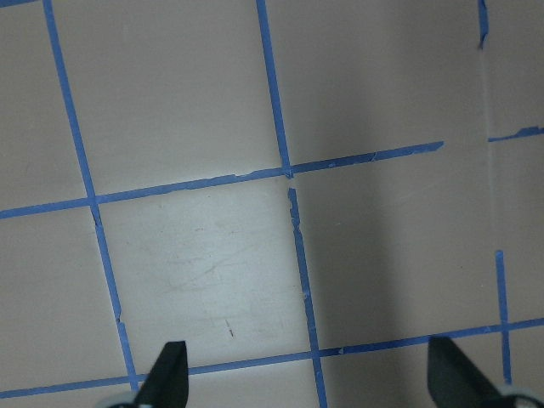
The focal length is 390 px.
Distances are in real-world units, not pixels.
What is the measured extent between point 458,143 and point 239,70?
27.1 centimetres

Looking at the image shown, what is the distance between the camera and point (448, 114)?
0.459m

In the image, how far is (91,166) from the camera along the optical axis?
0.474 m

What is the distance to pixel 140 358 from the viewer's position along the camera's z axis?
0.512 meters

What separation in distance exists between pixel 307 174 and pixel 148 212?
7.86 inches

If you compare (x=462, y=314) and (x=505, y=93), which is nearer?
(x=505, y=93)

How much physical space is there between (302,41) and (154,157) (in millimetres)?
220

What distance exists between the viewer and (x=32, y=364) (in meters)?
0.515

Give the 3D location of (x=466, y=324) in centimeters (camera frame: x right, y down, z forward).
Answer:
(24.2, 15.4, 50.0)

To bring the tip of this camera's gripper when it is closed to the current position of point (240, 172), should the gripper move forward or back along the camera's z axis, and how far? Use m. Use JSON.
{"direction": "forward", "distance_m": 0.312}

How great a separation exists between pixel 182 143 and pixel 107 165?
9.5cm

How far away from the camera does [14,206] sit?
48.2 cm

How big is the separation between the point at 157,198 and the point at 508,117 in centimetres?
42.7

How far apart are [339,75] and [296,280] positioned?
252 mm

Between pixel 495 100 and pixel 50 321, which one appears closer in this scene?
pixel 495 100

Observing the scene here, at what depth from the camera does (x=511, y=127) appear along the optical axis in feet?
1.511

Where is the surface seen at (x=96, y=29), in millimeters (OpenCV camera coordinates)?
(-205, -199, 449)

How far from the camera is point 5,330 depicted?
508mm

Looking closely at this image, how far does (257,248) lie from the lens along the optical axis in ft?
1.598

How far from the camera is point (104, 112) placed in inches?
18.24

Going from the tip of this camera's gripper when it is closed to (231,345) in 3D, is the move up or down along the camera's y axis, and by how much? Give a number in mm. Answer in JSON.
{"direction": "down", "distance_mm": 125}

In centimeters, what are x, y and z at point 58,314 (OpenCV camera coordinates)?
(-27.9, 14.3, 50.4)

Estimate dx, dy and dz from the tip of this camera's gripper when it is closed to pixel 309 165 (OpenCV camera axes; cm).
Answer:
(2.9, -10.4, 31.0)

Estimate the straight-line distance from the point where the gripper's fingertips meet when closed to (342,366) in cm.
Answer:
39.0
